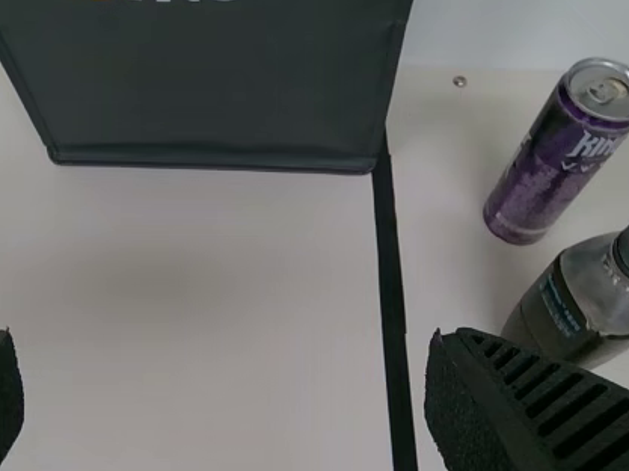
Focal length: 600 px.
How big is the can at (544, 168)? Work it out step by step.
Real span: about 15.6 cm
Opposite edges: (493, 233), (627, 65)
Span in the image = sqrt((627 - 493)^2 + (233 - 65)^2) = 215 px
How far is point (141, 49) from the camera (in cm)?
40.5
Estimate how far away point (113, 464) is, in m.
0.423
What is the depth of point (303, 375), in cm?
45.4
